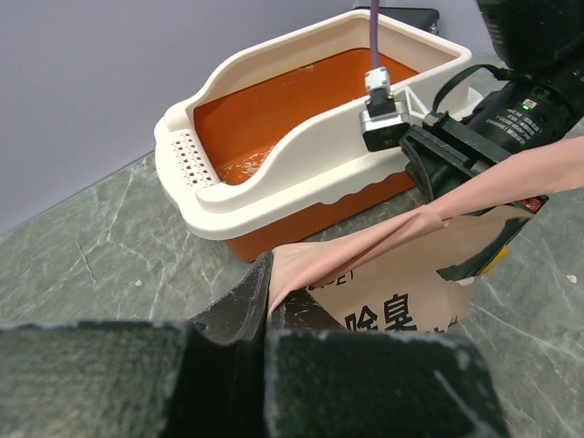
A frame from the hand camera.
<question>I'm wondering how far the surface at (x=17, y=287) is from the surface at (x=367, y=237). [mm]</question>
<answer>about 562 millimetres</answer>
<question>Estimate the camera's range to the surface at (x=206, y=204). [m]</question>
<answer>about 0.363 metres</answer>
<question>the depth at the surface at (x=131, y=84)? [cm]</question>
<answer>about 62.0 centimetres</answer>
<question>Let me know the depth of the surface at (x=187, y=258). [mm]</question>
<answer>about 479 millimetres</answer>
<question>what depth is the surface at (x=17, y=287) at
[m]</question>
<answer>about 0.497 metres</answer>
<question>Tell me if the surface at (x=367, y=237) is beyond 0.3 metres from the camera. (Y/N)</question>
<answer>N</answer>
